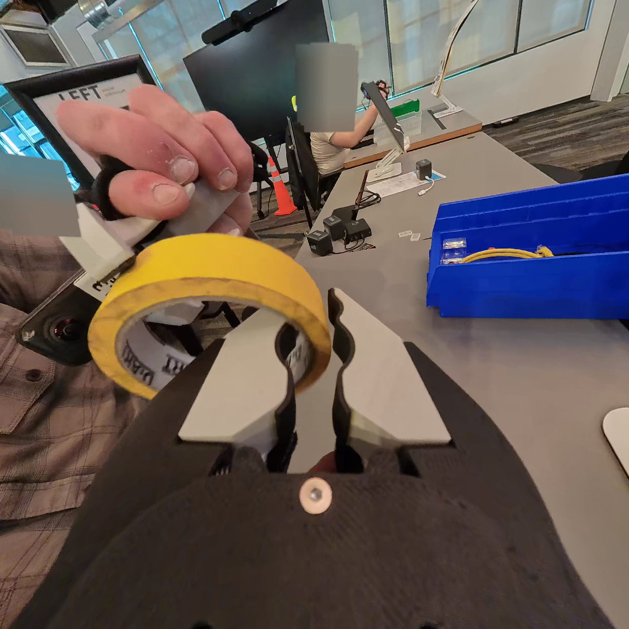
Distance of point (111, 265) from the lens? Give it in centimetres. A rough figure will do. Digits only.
9
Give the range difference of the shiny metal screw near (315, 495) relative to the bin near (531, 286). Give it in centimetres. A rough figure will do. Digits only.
-27
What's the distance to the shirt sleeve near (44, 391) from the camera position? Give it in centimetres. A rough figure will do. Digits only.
29
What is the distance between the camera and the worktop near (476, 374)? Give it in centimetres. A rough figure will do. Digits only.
32
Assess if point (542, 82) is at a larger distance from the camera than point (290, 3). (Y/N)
Y
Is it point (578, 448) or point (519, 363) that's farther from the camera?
point (519, 363)
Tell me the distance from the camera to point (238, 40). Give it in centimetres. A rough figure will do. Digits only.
280
